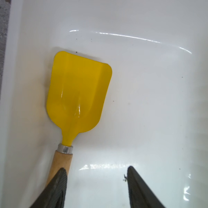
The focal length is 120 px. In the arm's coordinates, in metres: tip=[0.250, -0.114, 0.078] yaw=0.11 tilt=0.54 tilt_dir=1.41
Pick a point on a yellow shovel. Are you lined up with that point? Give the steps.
Yellow shovel: pixel (77, 90)
Going straight down, the gripper lands at: (89, 149)
Gap right in the picture ≈ -0.016 m
Gap up in the picture ≈ 0.069 m
Picture right, in the arm's axes = (cos(yaw), sin(yaw)) = (cos(0.11), sin(0.11)) = (0.994, 0.110)
Picture up, in the arm's axes = (-sin(yaw), cos(yaw)) = (-0.110, 0.994)
Move = gap right * picture right + gap up * picture up = -0.016 * (0.994, 0.110) + 0.069 * (-0.110, 0.994) = (-0.023, 0.067) m
Goal = tip + move = (0.250, -0.114) + (-0.023, 0.067) = (0.227, -0.047) m
Distance to move = sqrt((-0.023)^2 + 0.067^2) = 0.071 m
Lined up (within 0.02 m)? 0.071 >= 0.02, so no
